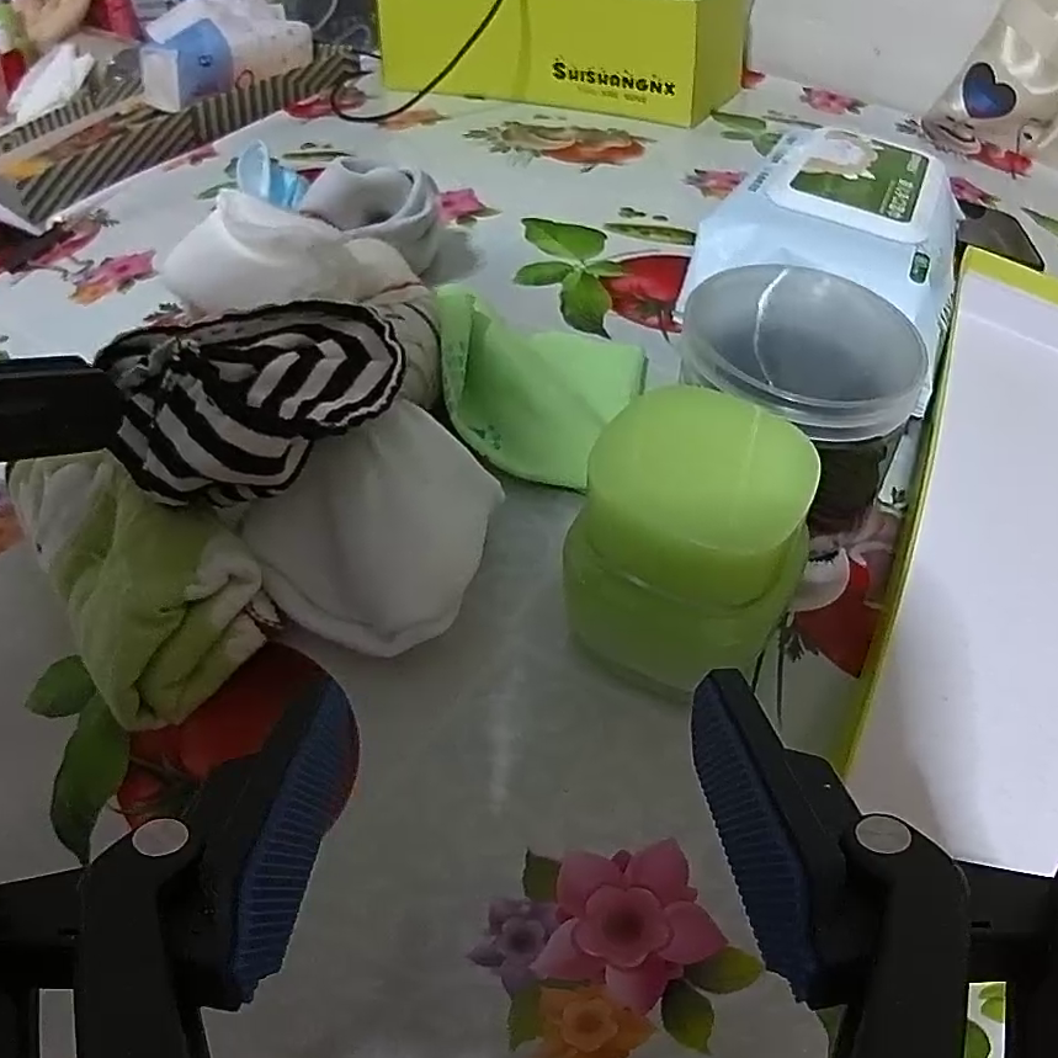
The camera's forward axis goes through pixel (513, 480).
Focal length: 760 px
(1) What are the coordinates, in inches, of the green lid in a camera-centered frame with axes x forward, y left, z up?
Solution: (5.9, -1.5, 0.0)
